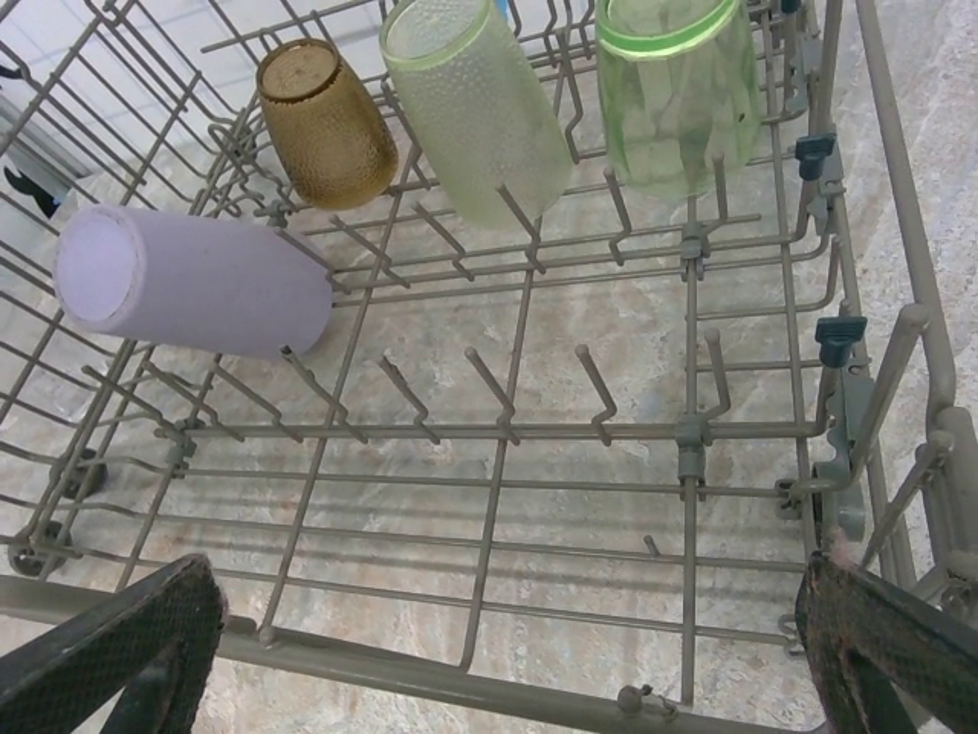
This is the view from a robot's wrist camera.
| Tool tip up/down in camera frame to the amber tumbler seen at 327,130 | up |
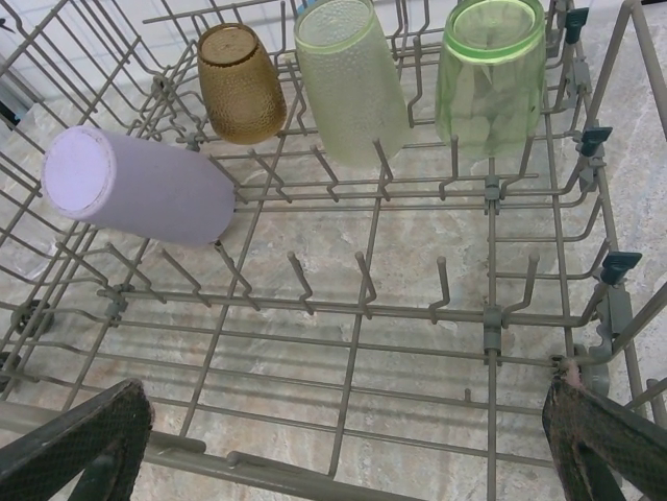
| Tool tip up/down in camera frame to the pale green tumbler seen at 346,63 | up |
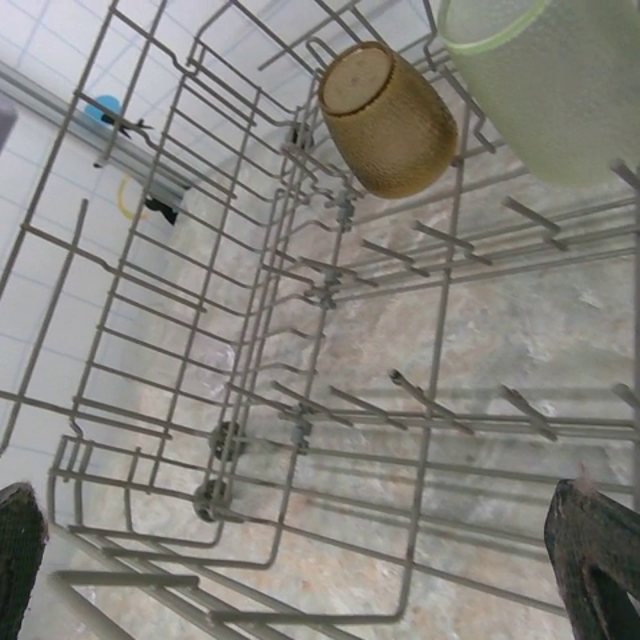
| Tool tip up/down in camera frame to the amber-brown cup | up |
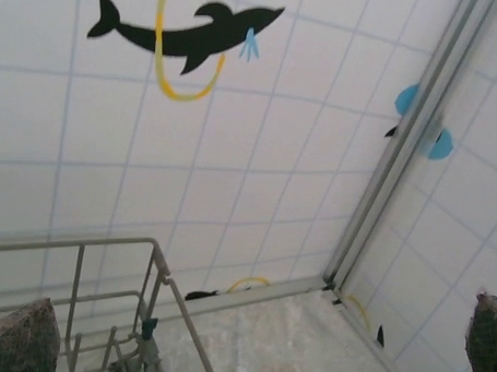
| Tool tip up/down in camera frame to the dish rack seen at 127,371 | down |
